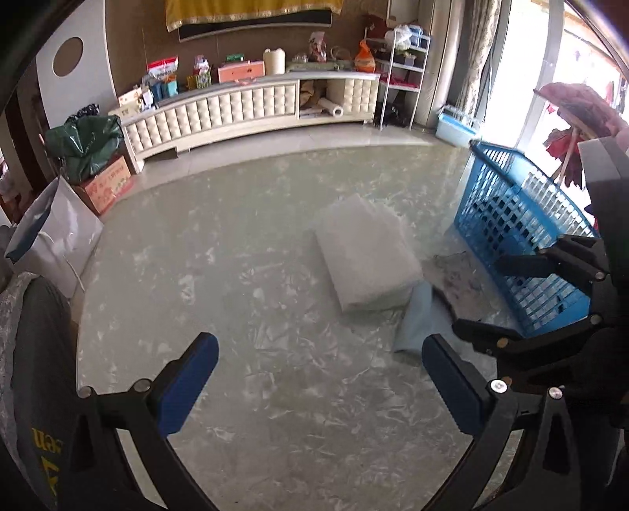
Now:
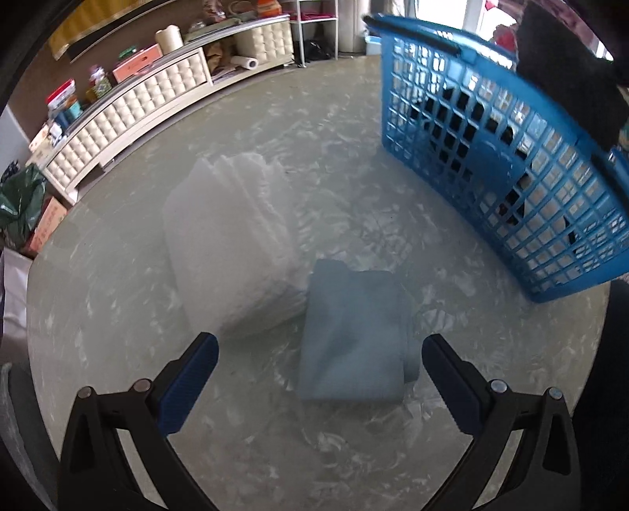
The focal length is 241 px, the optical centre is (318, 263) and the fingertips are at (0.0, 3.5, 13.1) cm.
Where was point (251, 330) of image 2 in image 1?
[375, 306]
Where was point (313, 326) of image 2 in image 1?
[412, 312]
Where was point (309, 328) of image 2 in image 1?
[409, 313]
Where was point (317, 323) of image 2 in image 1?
[414, 310]
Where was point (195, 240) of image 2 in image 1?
[352, 243]
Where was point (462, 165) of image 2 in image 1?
[499, 246]
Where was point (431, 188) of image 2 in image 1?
[477, 258]
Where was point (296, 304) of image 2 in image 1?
[404, 298]
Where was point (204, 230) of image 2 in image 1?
[360, 239]
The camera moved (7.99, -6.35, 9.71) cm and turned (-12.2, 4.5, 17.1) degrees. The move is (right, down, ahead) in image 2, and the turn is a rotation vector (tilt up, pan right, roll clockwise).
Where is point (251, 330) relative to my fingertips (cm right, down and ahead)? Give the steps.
Match in image 1: (375, 306)
Lens distortion: small
Without the rotation = (375, 306) rotated by (12.2, -4.5, -17.1) degrees = (357, 239)
Shift in x = 357 - 251 = 106 px
Pixels from centre = 357 - 318 = 39 px
Depth = (focal length * move right - pixels from centre * move ahead) / shift = (241 * 7.99 - 39 * 9.71) / 106 = (1925.59 - 378.69) / 106 = 1546.9 / 106 = 14.6 cm
Right of the camera ~ -4.3 cm
Down from the camera ~ 4.3 cm
From the fingertips = (right, down, depth) - fingertips = (-4.3, 4.3, 14.6) - (0.0, 3.5, 13.1) = (-4.3, 0.8, 1.5) cm
If I closed now, would that point be between the fingertips? maybe
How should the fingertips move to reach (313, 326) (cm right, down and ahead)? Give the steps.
Match in image 1: (412, 312)
Lens distortion: small
Without the rotation = (412, 312) rotated by (12.2, -4.5, -17.1) degrees = (393, 234)
Shift in y = 234 - 326 = -92 px
Pixels from centre = 234 - 263 = -29 px
Depth = (focal length * move down - pixels from centre * move ahead) / shift = (241 * (-6.35) - (-29) * 9.71) / (-92) = (-1530.35 - (-281.59)) / (-92) = -1248.76 / (-92) = 13.6 cm
Right of the camera = (x - centre x) * depth / focal length = (313 - 318) * 13.6 / 241 = -0.3 cm
Down from the camera = (y - centre y) * depth / focal length = (326 - 263) * 13.6 / 241 = 3.6 cm
From the fingertips = (right, down, depth) - fingertips = (-0.3, 3.6, 13.6) - (0.0, 3.5, 13.1) = (-0.3, 0.1, 0.5) cm
If I closed now, would that point be between the fingertips? yes
